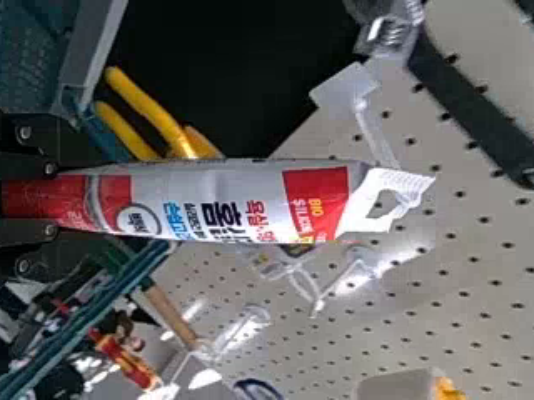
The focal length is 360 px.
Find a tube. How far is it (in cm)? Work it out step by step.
Position in the image: (211, 200)
Edges: (216, 160), (216, 240)
Span in the image = 240 - 160 = 80 px
Real span: about 2.2 cm
Depth = focal length * real span / span in the image = 360 * 2.2 / 80 = 9.9 cm
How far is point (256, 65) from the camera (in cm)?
32.8
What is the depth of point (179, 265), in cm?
49.7
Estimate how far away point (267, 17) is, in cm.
30.2
